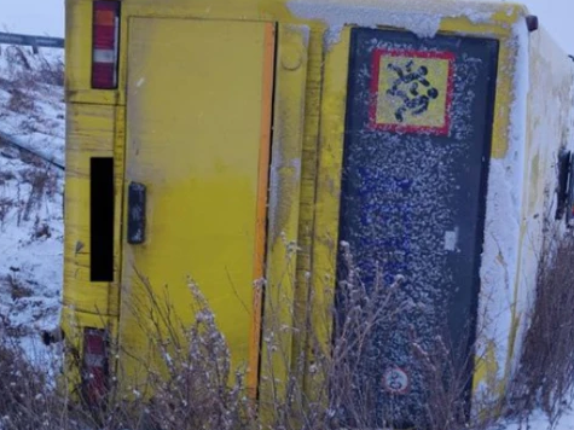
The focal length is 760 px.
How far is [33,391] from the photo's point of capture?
289cm

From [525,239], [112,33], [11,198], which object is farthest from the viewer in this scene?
[11,198]

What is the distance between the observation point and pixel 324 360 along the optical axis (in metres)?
2.70

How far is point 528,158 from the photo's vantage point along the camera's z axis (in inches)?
143

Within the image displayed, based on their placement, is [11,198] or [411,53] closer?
[411,53]

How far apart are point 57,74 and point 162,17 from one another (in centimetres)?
1362

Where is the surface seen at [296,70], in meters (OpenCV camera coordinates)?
(0.04, -0.60, 3.19)

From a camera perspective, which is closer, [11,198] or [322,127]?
[322,127]

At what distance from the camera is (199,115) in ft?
10.3

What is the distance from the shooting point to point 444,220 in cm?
343

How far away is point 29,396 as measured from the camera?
8.72 ft

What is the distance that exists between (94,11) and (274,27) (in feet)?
2.44

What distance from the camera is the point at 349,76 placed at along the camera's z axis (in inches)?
129

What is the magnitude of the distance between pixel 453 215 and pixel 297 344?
88 cm

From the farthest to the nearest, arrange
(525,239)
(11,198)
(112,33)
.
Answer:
(11,198), (525,239), (112,33)

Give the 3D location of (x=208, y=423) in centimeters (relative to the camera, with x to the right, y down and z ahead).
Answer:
(-21, 55, 200)

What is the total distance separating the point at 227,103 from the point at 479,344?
1.54 m

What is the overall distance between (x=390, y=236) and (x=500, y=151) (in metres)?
0.58

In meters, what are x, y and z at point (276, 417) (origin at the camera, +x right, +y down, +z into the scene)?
(-0.04, 0.65, 2.48)

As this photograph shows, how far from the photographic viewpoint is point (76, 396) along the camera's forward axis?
3204mm

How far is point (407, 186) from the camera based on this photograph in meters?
3.38

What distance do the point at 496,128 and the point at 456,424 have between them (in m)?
1.26
